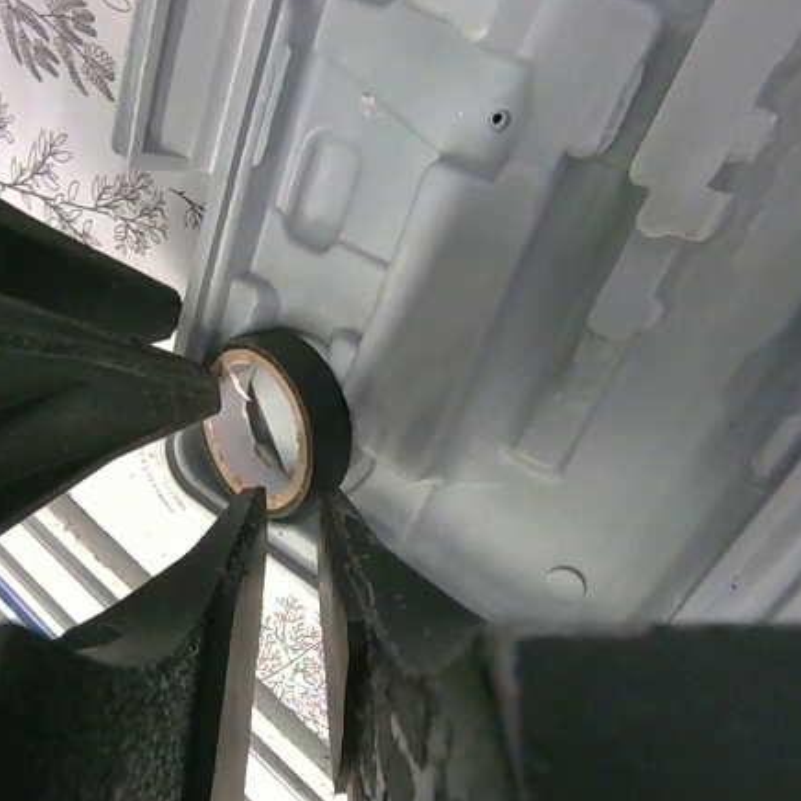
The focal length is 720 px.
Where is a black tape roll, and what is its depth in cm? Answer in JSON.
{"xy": [254, 361], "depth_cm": 16.1}
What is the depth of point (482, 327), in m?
0.137
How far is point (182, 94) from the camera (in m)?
0.138
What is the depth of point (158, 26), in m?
0.127
